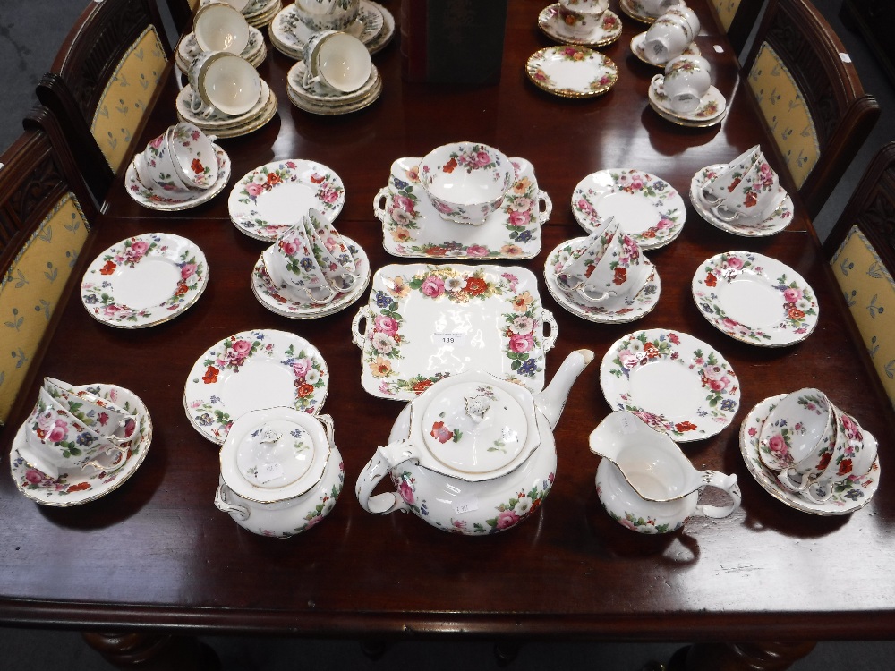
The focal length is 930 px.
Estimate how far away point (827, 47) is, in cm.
124.8
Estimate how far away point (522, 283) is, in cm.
109.1
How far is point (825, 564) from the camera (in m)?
0.887
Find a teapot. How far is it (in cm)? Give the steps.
Location: (472, 452)
Opposite edges: (364, 509), (592, 359)
Apparent span = √((592 - 364)² + (509 - 359)²) = 273 px
Actual span ≈ 25.0 cm
Depth = focal length · actual span / apparent span = 930 · 25.0 / 273 = 85.2 cm
